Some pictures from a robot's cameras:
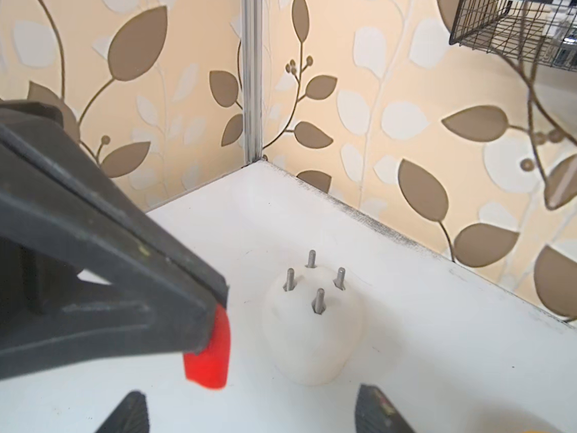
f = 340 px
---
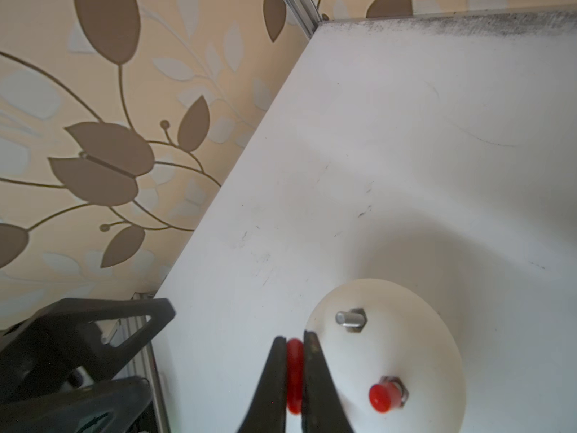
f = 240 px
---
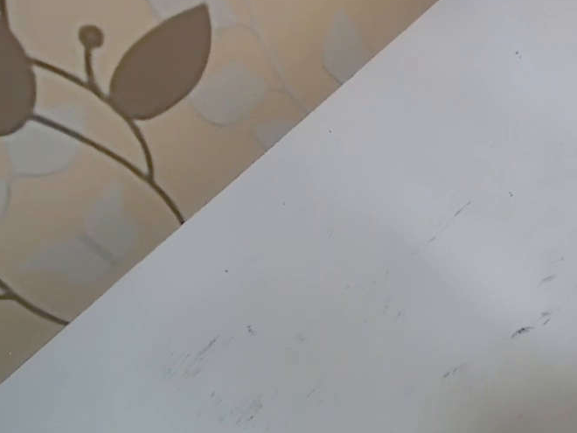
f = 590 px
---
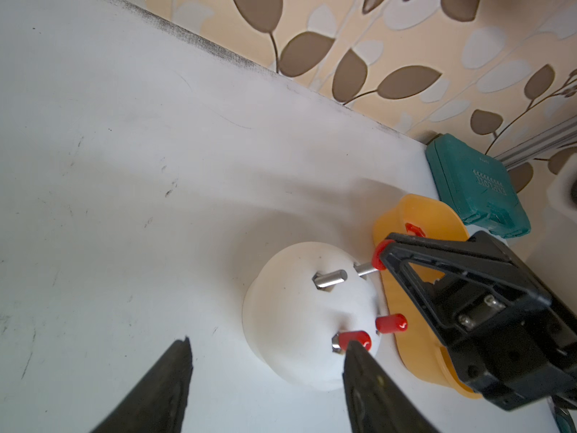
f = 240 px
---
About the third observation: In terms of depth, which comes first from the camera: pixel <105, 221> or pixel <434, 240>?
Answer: Pixel <434, 240>.
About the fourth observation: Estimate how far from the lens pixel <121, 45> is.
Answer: Approximately 29.7cm.
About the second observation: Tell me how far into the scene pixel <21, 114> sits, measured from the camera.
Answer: Approximately 36.6cm.
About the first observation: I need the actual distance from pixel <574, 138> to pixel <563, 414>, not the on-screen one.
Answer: Approximately 30.1cm.
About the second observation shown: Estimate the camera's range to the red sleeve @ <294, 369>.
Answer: Approximately 7.6cm.
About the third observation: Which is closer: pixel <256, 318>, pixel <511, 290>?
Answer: Pixel <511, 290>.
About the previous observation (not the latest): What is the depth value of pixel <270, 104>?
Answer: Approximately 60.5cm.
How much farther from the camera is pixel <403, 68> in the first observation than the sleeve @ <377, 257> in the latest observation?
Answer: 35.8cm.
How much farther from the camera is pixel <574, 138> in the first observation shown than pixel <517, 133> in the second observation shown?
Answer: 23.1cm.
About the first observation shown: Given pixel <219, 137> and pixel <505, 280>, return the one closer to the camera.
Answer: Pixel <505, 280>.
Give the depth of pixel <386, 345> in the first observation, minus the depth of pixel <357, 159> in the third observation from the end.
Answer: 14.3cm.
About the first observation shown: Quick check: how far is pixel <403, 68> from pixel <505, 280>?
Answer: Approximately 34.7cm.
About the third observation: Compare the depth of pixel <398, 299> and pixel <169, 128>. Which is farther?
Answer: Pixel <169, 128>.
